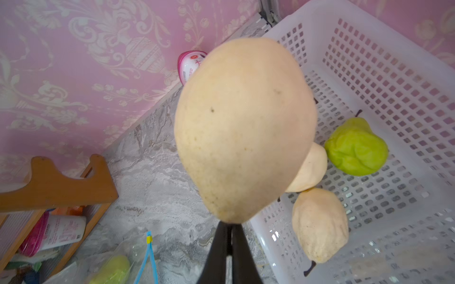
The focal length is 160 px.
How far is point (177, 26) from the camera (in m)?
0.387
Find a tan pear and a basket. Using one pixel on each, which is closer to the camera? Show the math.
Tan pear: pixel (243, 127), depth ≈ 7.4 cm
Basket: pixel (394, 73), depth ≈ 21.0 cm
Compare the depths: 7.4 < 21.0
Answer: tan pear
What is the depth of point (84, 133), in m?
0.506
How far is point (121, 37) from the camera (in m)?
0.354
